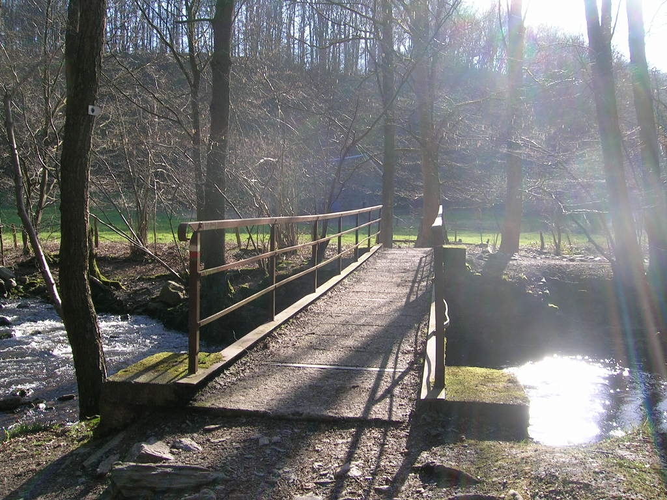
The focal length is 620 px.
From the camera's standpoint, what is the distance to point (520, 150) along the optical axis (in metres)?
15.5

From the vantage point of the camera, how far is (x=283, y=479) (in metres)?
3.29

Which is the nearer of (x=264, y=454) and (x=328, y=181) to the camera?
(x=264, y=454)

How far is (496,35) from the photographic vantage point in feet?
68.3

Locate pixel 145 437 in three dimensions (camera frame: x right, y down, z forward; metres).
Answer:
(-1.17, 1.17, 3.88)

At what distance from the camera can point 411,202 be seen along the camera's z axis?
31.1 metres

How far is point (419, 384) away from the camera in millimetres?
4691

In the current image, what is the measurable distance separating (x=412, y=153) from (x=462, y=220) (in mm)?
13907

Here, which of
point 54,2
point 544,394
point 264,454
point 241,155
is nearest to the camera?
point 264,454

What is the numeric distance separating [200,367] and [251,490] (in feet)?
5.08

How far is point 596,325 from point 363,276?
5.70 metres

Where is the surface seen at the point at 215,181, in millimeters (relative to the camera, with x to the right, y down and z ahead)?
(-2409, -1394, 12719)

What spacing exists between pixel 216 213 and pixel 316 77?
23.0 feet

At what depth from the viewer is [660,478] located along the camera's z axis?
320 cm

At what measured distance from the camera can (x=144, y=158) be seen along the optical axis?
16.7 meters

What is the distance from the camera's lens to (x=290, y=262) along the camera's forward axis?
17047 mm

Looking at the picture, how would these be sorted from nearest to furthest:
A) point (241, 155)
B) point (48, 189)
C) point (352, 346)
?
1. point (352, 346)
2. point (241, 155)
3. point (48, 189)

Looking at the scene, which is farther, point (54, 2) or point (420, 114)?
point (420, 114)

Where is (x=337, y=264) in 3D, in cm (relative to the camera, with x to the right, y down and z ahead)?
(6, 26, 1112)

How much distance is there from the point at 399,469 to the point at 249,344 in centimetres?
233

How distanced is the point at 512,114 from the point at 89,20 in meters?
12.6

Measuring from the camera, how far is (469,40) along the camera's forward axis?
63.3 feet
